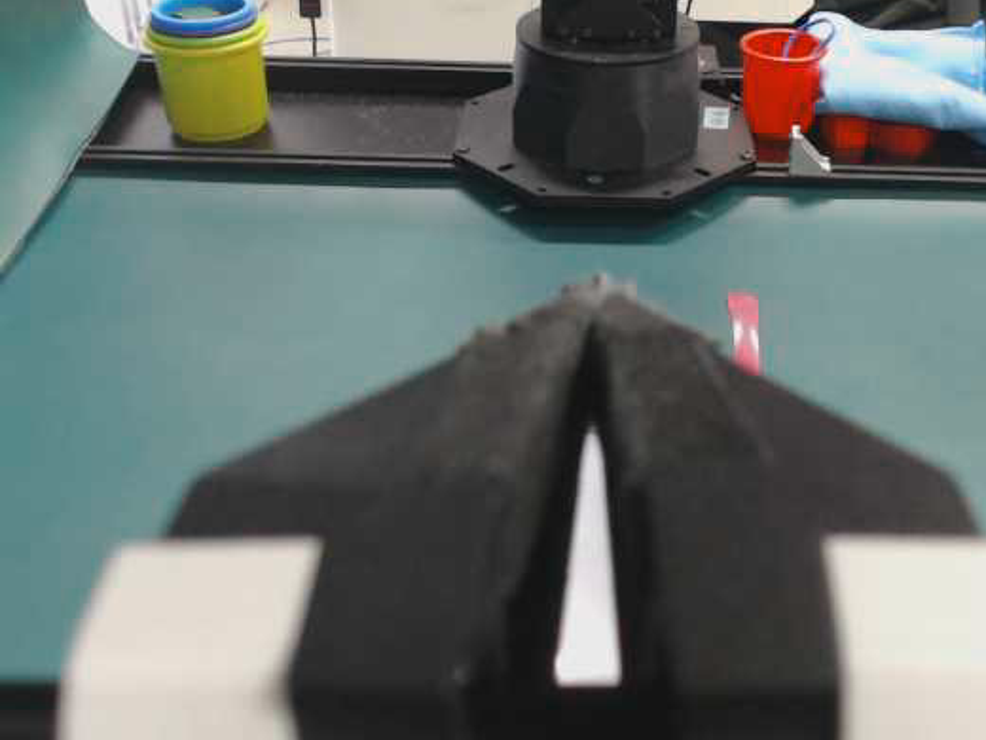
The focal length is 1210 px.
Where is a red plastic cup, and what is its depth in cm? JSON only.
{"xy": [782, 84], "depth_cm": 84.3}
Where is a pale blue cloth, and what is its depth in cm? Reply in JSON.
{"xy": [912, 74], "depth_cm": 84.9}
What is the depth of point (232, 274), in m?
0.70
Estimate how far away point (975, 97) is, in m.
0.85
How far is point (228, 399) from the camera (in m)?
0.60
